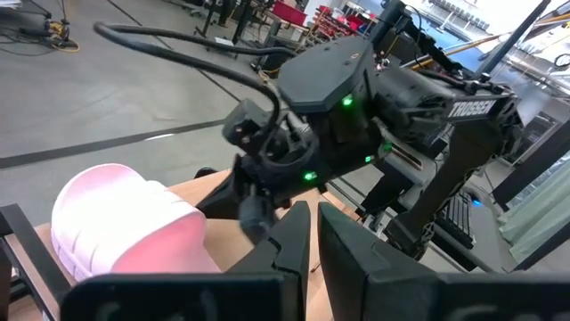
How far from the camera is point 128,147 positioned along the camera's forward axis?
1870 millimetres

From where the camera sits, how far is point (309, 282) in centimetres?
56.1

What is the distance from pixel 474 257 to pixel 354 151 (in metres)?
0.78

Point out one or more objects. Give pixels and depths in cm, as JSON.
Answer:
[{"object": "slide", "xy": [125, 218], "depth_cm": 23.0}]

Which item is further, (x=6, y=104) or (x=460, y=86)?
(x=6, y=104)

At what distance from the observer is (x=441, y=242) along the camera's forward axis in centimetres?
83.9

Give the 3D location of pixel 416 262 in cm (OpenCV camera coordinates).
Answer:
(2.7, 2.1, 6.1)

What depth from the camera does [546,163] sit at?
11.487 ft

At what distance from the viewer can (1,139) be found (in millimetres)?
1473

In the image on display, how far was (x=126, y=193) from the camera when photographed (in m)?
0.27

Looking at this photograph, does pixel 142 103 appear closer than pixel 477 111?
No

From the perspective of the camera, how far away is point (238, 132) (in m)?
0.25

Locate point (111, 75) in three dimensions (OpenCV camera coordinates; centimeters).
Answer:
(-151.5, -75.7, 246.5)

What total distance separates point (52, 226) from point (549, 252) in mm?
4014

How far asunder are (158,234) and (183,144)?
206.6 centimetres

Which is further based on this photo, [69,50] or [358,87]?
[69,50]

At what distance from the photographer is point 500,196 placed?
3.82 meters

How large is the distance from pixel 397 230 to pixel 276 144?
1.492ft
